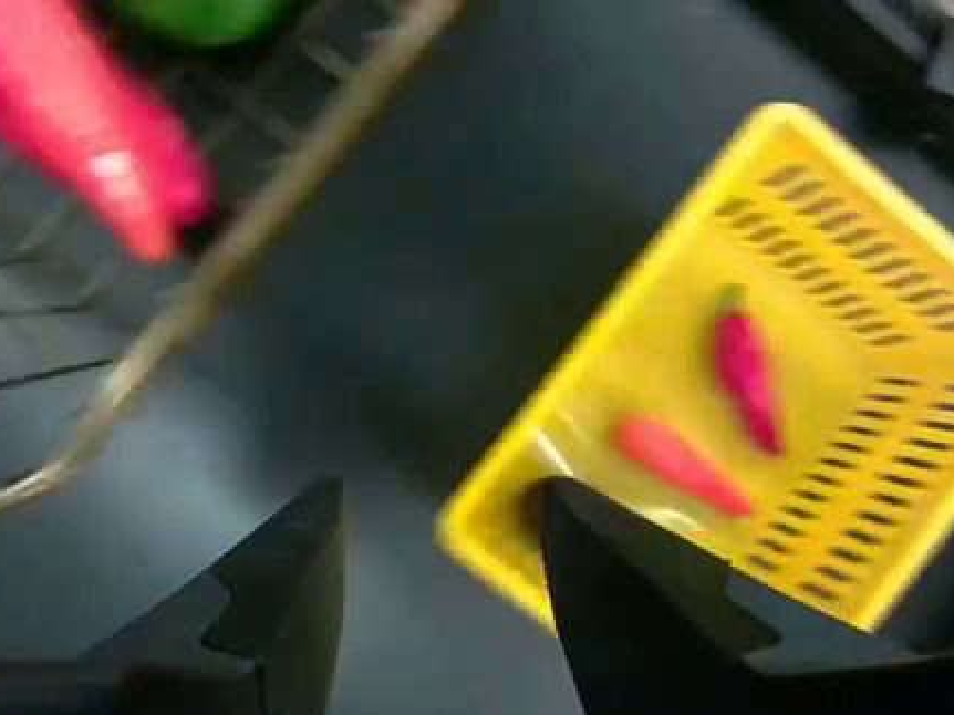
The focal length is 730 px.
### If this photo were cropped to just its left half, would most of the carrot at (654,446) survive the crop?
No

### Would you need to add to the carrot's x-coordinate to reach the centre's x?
No

